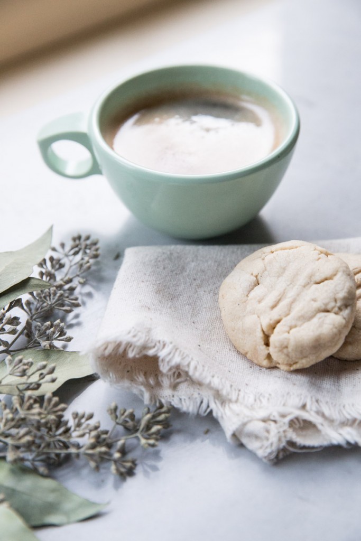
The physical width of the mug handle at (67, 133) comes out to 2.5 cm.
Side to side, the width of the cookie at (288, 305) is about 5.7 cm.
The physical length of the mint green mug at (167, 188) comes to roughly 12.0 cm.
The real-world length of the mug rim at (200, 177) comes to approximately 9.6 cm.
